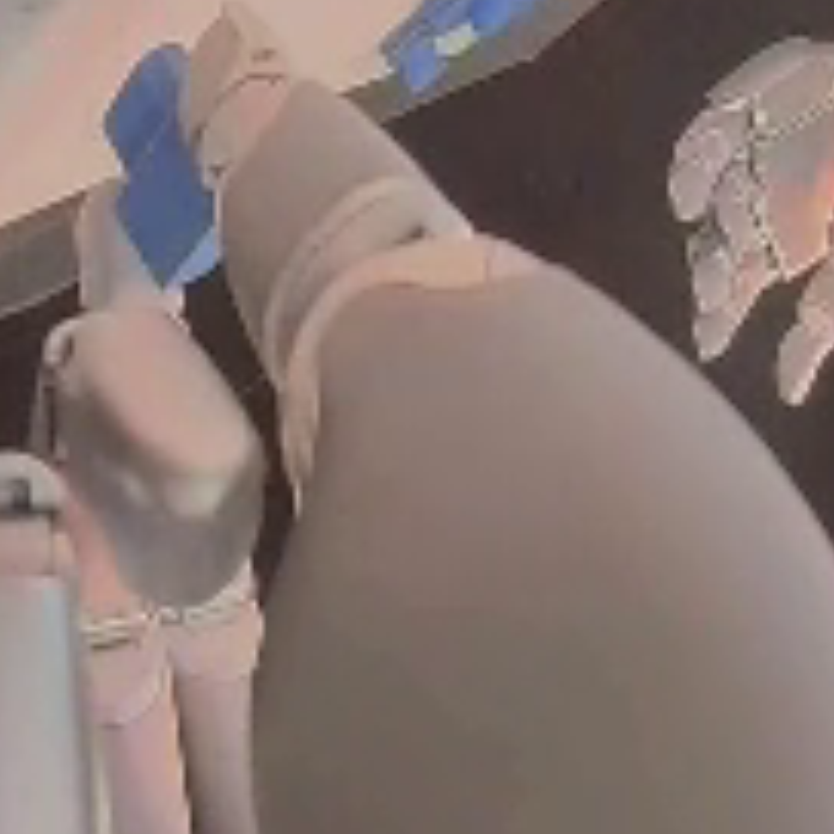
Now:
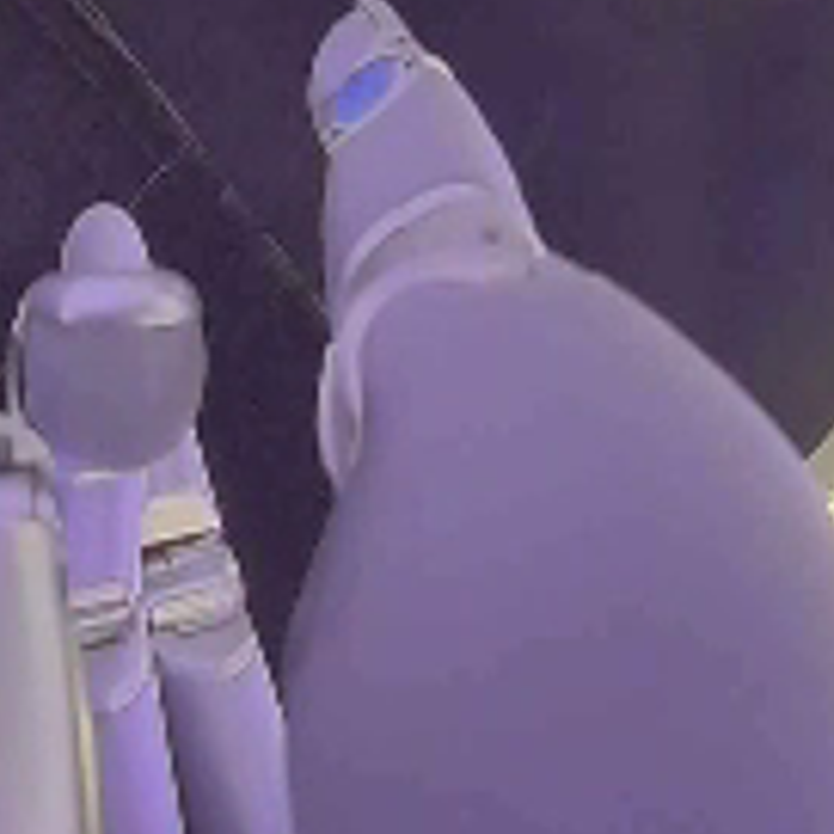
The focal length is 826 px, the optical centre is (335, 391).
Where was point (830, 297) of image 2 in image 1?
out of view
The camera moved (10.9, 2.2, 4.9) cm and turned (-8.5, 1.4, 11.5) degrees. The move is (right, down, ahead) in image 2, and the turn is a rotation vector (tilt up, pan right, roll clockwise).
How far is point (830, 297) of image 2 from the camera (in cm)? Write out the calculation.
Same point in image 1: out of view, so can't triangulate
Depth ≈ 105.0 cm
